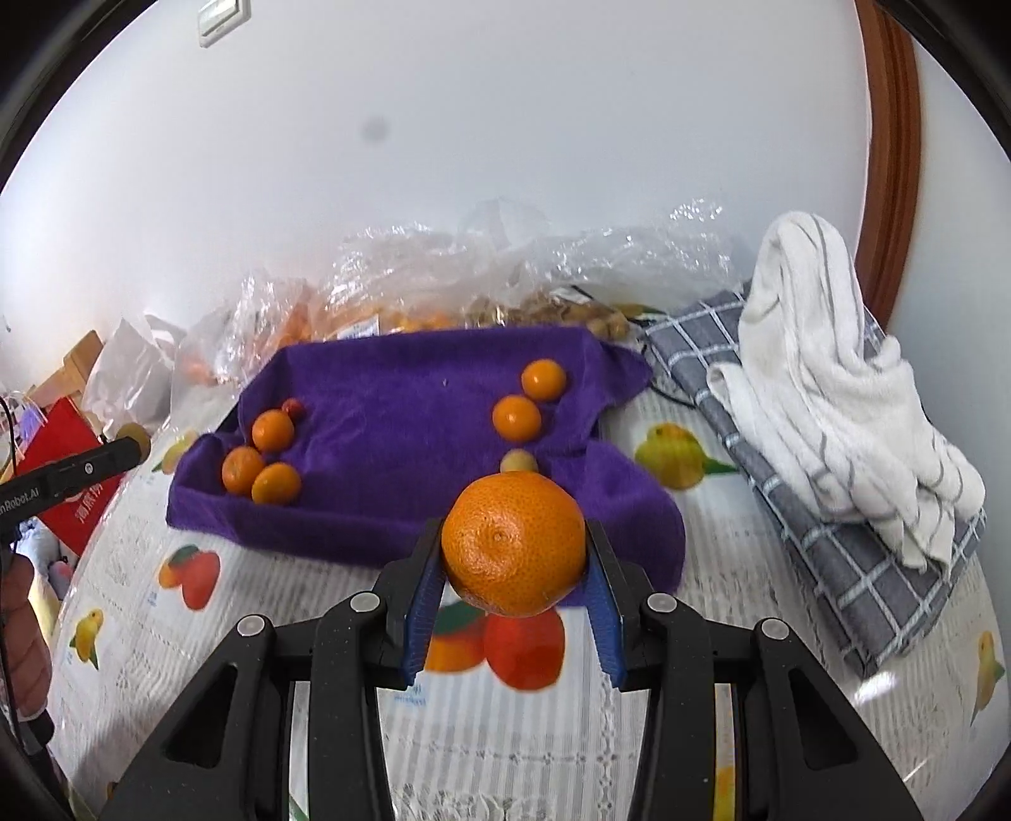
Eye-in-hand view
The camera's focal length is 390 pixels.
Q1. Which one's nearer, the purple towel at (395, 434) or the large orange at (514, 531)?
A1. large orange

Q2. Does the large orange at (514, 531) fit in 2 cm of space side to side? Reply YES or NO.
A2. NO

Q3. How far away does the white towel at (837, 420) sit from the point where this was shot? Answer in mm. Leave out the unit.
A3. 174

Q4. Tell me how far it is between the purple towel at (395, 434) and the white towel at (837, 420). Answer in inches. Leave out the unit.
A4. 12.3

